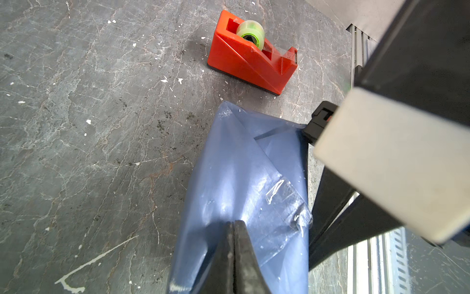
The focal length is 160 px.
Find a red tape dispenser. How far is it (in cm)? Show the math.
Location: (251, 54)
Endpoints: (213, 36), (295, 70)
Size in the image = sqrt((295 - 213)^2 + (70 - 36)^2) = 89 px
True size ≈ 14.3 cm
Distance from the camera = focal length * true size / size in the image = 160 * 14.3 / 89 = 25.7 cm
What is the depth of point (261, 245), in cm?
8.7
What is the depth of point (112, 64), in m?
0.240
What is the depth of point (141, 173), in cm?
20.3
